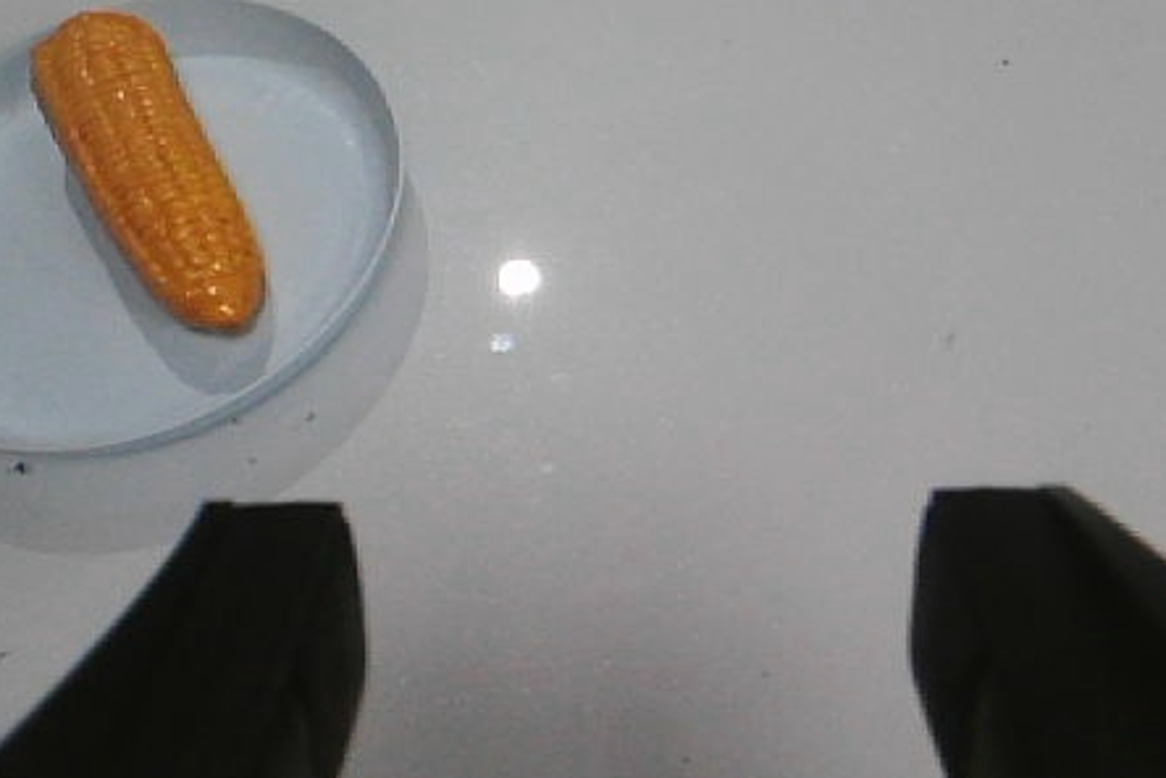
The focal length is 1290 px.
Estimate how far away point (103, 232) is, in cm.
44.4
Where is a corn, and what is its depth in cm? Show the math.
Location: (127, 127)
Edge pixels: (93, 204), (211, 147)
Size in pixels = √((211 − 93)² + (204 − 147)²) = 131 px
Actual size ≈ 4.0 cm
Distance = focal length × actual size / size in pixels = 1290 × 4.0 / 131 = 39.4 cm
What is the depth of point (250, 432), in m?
0.400
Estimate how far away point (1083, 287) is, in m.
0.407
